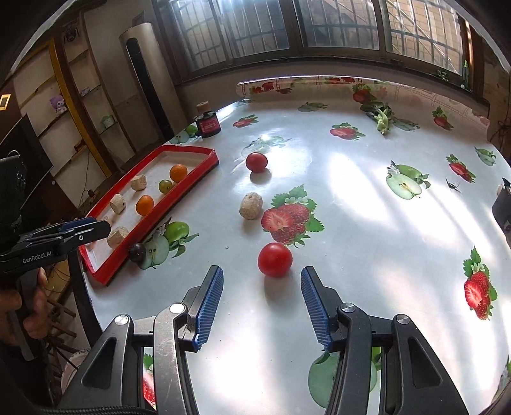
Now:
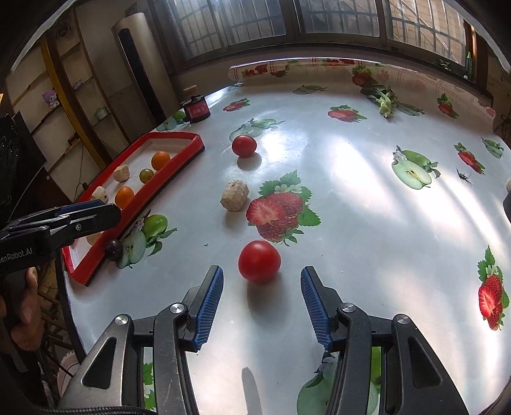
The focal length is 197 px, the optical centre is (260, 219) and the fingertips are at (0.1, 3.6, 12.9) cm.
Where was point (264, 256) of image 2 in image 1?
[279, 255]
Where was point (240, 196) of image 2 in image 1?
[256, 207]
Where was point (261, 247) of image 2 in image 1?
[277, 248]
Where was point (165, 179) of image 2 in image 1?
[184, 190]
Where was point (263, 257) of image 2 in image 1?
[278, 256]
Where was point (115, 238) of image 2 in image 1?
[137, 242]
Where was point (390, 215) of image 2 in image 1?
[384, 222]
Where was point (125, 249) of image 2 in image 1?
[147, 252]
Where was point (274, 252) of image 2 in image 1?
[287, 252]
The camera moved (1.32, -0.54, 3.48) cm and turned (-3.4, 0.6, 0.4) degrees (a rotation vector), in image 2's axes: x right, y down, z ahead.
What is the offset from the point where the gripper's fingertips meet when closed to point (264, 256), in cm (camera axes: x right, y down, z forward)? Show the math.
Same point in image 1: (279, 255)
Lens distortion: too large to triangulate
Depth by eye ≈ 14.1 cm
Right of the camera = (x − centre x) × depth ÷ focal length = (264 − 260) × 14.1 ÷ 197 = 0.3 cm
Down from the camera = (y − centre y) × depth ÷ focal length = (256 − 219) × 14.1 ÷ 197 = 2.6 cm
From the fingertips = (right, down, depth) − fingertips = (0.3, 2.6, 14.1) − (0.1, 3.6, 12.9) = (0.2, -1.0, 1.2) cm
Between the fingers? maybe
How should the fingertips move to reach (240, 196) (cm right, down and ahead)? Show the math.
Same point in image 1: (256, 207)
Lens distortion: small
Without the rotation = (256, 207) rotated by (3.4, -0.6, -0.4) degrees = (254, 195)
Parallax in x = 254 − 240 = 14 px
Pixels from centre = 254 − 260 = -6 px
Depth = (focal length × move right − pixels from centre × move ahead) ÷ parallax = (197 × 1.32 − (-6) × 3.48) ÷ 14 = (260.04 − (-20.88)) ÷ 14 = 280.92 ÷ 14 = 20.1 cm
Right of the camera = (x − centre x) × depth ÷ focal length = (240 − 260) × 20.1 ÷ 197 = -2.0 cm
Down from the camera = (y − centre y) × depth ÷ focal length = (196 − 219) × 20.1 ÷ 197 = -2.3 cm
From the fingertips = (right, down, depth) − fingertips = (-2.0, -2.3, 20.1) − (0.1, 3.6, 12.9) = (-2.1, -5.9, 7.2) cm
Between the fingers? no
